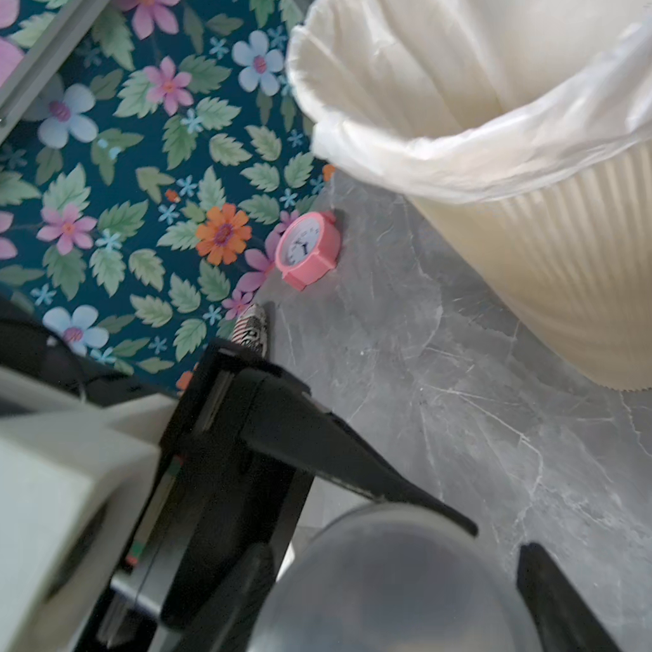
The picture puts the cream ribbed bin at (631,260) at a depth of 201 mm.
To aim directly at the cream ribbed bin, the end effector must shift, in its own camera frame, up.
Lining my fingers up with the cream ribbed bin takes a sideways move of 115 mm to the right.
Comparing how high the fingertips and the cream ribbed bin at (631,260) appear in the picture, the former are lower.
